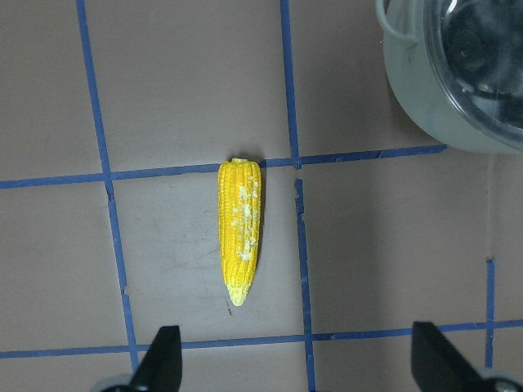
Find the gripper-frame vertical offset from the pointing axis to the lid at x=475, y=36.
20.2 cm up.
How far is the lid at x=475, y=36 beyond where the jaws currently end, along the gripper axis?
25.9 cm.
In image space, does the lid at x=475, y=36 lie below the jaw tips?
No.
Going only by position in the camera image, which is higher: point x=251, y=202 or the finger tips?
Point x=251, y=202.
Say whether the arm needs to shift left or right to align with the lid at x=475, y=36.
Right.
